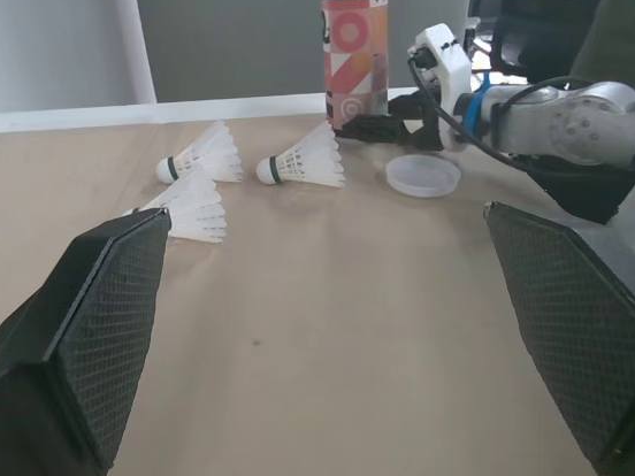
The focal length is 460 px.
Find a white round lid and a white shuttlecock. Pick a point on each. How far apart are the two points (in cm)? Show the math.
White round lid: at (419, 175), depth ≈ 43.6 cm
White shuttlecock: at (312, 160), depth ≈ 42.0 cm
Difference in the image plane ≈ 10.4 cm
Depth difference = 43.6 − 42.0 = 1.6 cm
Distance = √(difference in the image plane² + depth difference²) = √(10.4² + 1.6²) = 10.5 cm
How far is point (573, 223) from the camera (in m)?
0.075
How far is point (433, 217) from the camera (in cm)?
41.1
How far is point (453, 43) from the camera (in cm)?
40.6
